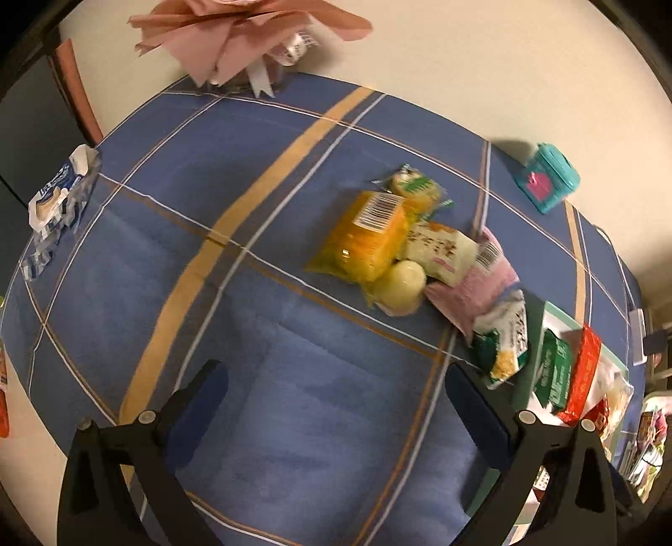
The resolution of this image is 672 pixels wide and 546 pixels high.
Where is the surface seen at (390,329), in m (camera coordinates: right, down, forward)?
(0.046, 0.034, 0.208)

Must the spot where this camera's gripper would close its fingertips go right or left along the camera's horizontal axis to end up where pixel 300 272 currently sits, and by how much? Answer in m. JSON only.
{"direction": "left", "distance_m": 0.029}

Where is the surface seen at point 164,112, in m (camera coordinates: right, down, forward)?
(-0.302, -0.311, 0.300)

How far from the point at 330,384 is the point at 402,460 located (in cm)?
8.9

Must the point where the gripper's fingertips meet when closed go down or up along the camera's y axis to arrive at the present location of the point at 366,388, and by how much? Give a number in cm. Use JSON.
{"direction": "down", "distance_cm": 4.3}

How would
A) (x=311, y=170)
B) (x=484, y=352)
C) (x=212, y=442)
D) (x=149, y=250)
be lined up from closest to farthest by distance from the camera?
(x=212, y=442) < (x=484, y=352) < (x=149, y=250) < (x=311, y=170)

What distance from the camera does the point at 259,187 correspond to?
246 mm

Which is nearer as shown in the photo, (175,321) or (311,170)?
(175,321)

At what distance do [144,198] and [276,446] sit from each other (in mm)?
298

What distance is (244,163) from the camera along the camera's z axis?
0.26 metres

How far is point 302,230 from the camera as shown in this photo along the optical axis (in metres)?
0.23

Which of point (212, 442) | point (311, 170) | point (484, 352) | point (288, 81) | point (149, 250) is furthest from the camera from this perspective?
point (288, 81)

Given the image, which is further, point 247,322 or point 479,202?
point 479,202

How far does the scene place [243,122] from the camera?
11.33 inches

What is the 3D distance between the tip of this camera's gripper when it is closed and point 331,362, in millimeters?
67

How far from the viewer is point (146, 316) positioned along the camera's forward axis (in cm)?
18.7

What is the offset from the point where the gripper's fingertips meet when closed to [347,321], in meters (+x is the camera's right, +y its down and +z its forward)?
(0.011, -0.008, 0.076)

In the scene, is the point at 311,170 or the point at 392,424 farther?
the point at 311,170

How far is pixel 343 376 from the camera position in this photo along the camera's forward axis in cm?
19.1

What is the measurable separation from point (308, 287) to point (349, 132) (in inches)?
8.73

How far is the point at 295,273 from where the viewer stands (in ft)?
0.71

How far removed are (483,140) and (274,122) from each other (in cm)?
34.3

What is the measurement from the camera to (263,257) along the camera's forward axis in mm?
219

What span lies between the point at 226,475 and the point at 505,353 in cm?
25.0

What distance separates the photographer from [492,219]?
0.871 ft

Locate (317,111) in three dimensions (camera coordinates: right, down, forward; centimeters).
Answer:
(-2.5, -25.5, 30.8)

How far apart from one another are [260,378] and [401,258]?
6.11 inches
